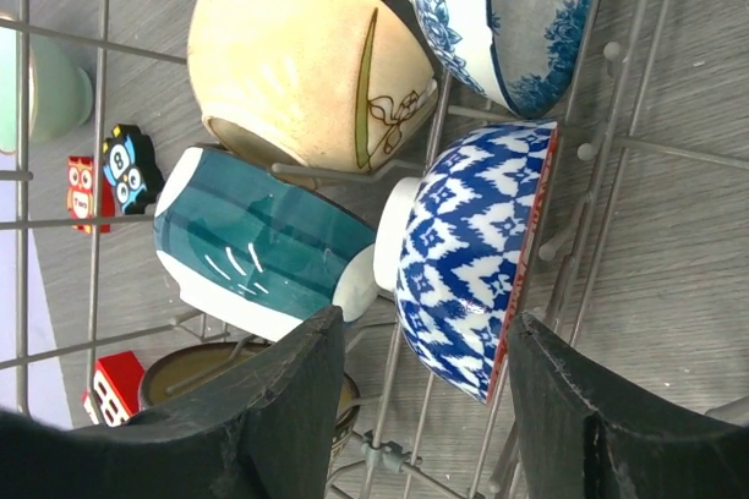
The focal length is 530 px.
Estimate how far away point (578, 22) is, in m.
0.23
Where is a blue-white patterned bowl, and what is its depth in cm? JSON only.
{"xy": [468, 266], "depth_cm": 16.3}
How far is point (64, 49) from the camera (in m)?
0.50
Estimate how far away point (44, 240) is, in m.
0.58
